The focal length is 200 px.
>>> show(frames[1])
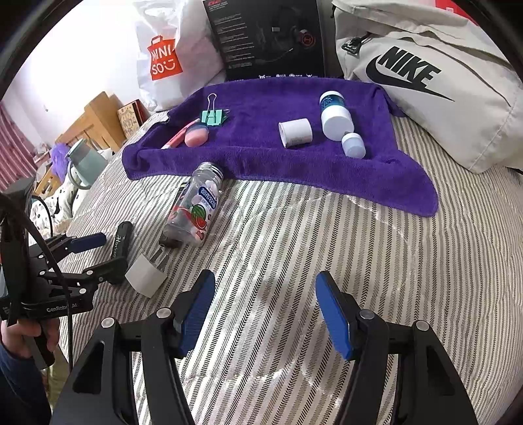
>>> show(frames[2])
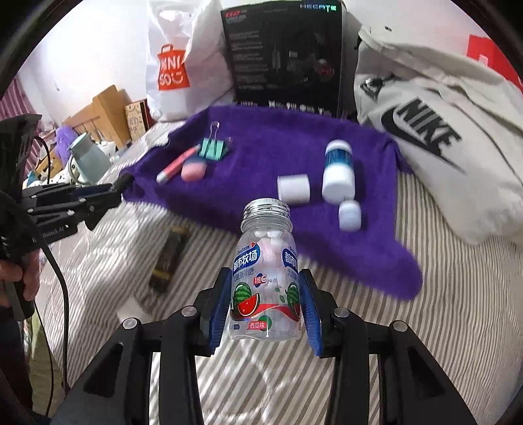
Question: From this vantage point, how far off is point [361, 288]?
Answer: ~163 millimeters

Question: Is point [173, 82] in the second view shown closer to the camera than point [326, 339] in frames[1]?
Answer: No

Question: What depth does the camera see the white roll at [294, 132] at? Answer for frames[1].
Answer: ~196 millimeters

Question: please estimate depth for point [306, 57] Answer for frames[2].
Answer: ~243 millimeters

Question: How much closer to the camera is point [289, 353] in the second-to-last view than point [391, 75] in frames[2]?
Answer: 76 millimeters

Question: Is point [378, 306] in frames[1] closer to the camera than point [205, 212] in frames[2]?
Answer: Yes

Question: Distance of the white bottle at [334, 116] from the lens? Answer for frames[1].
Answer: ~182 millimeters

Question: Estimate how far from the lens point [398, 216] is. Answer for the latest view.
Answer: ~200 millimeters

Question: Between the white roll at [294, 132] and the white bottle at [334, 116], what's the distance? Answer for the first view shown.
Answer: ~47 millimeters

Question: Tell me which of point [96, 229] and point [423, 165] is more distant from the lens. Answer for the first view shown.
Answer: Point [96, 229]

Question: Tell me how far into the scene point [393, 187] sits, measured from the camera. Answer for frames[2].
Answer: ~181 millimeters

